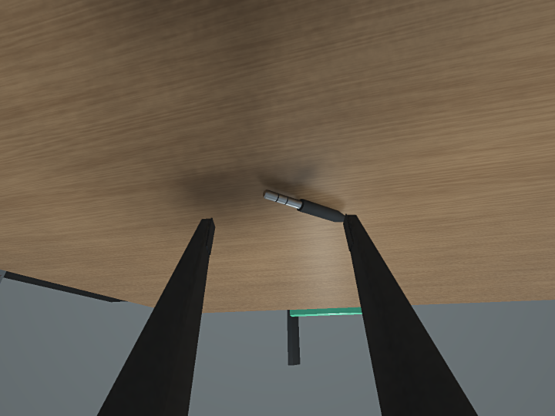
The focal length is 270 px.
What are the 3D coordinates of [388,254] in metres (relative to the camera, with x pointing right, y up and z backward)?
(0.127, -0.053, -0.304)

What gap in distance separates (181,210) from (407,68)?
0.176 meters

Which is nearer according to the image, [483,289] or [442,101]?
[442,101]

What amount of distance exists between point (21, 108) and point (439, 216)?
0.278 m

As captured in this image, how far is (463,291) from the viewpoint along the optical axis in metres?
0.478

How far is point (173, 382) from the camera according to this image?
7.9cm

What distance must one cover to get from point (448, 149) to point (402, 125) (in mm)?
37

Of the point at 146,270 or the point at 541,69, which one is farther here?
the point at 146,270

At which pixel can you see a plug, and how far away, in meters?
[305, 206], 0.191 meters

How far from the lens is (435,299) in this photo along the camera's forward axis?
1.778 ft

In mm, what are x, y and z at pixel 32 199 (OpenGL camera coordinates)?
(-180, 7, -196)

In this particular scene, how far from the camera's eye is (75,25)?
0.094 m

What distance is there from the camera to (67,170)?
0.166 m

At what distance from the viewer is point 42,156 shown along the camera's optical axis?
0.508 ft

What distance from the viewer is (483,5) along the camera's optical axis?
0.089 metres

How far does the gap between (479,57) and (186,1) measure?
0.110 metres

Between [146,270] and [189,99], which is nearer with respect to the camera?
[189,99]

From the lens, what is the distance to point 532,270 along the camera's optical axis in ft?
1.180
